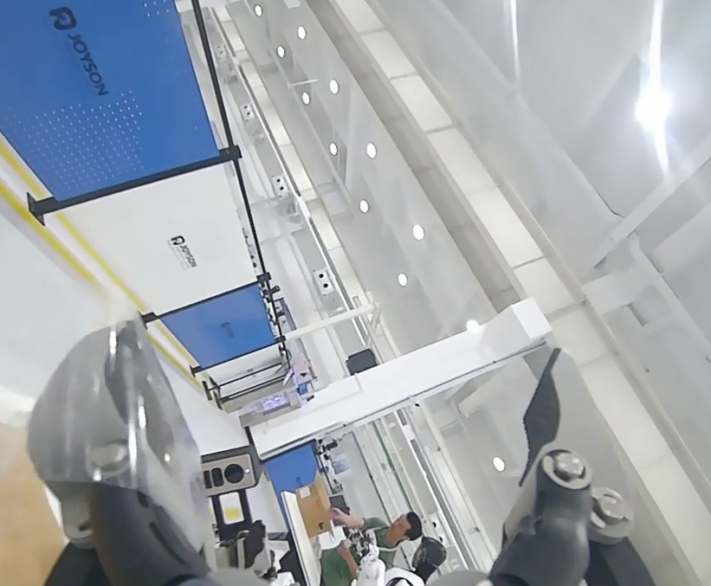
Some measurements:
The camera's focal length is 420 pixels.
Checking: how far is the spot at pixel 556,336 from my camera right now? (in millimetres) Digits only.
5181
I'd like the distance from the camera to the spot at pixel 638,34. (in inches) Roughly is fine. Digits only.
155
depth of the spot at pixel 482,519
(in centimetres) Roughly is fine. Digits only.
625
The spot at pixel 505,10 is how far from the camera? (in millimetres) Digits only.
5010
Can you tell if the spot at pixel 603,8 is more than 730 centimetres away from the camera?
no
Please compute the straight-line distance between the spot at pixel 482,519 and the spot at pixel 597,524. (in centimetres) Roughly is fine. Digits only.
741
